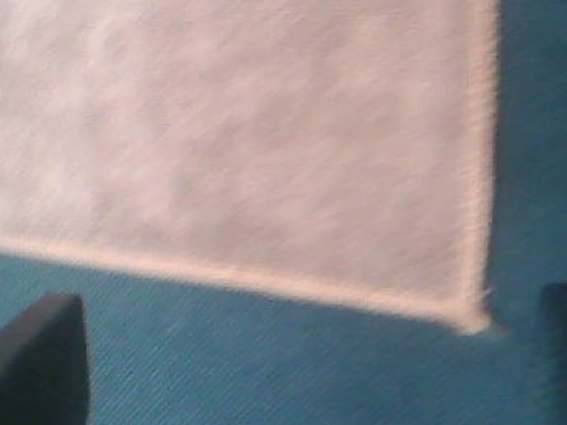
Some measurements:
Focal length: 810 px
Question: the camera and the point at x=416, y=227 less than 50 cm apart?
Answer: Yes.

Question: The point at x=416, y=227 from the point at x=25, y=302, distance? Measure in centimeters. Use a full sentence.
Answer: The Euclidean distance from the point at x=416, y=227 to the point at x=25, y=302 measures 15.7 cm.

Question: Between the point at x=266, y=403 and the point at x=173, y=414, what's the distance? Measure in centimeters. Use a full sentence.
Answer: From the point at x=266, y=403 to the point at x=173, y=414 it is 3.8 cm.

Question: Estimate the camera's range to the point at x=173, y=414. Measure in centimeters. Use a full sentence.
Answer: The distance from the camera to the point at x=173, y=414 is 27.5 cm.

